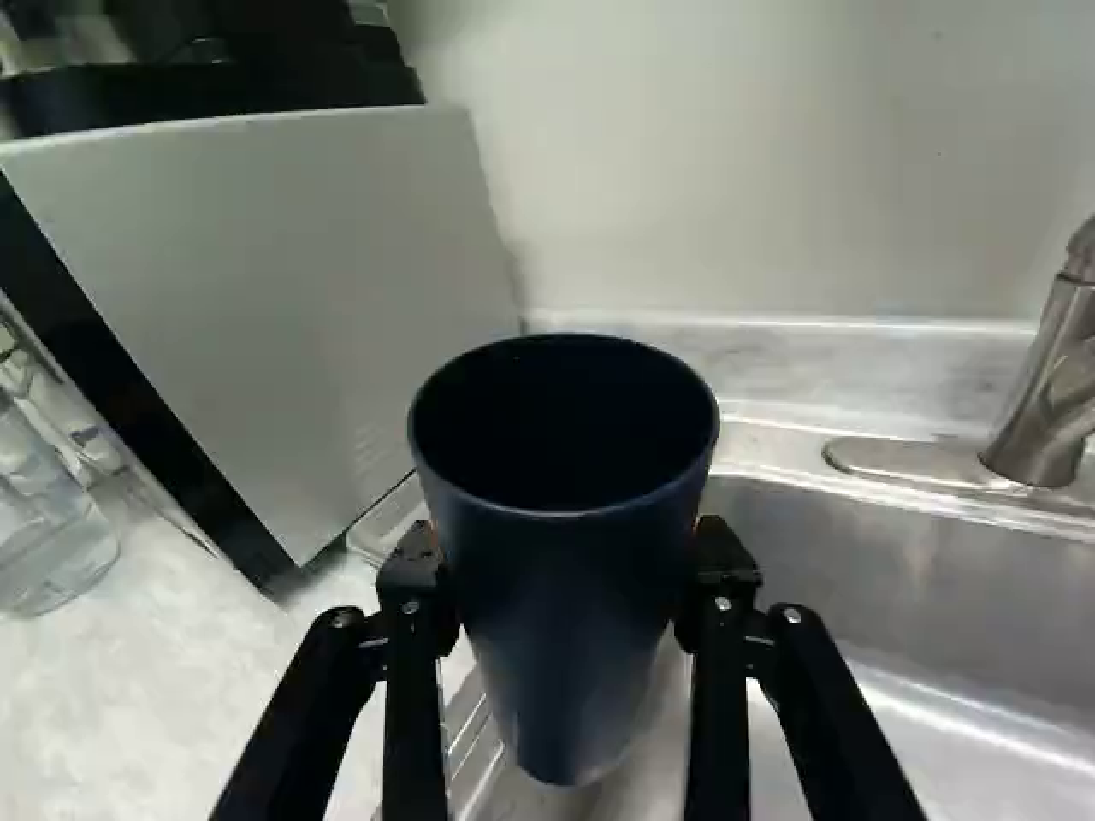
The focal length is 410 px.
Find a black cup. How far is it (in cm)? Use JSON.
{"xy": [565, 445], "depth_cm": 16.7}
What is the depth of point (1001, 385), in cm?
34.4
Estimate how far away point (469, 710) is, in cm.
24.4
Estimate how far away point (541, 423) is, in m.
0.161
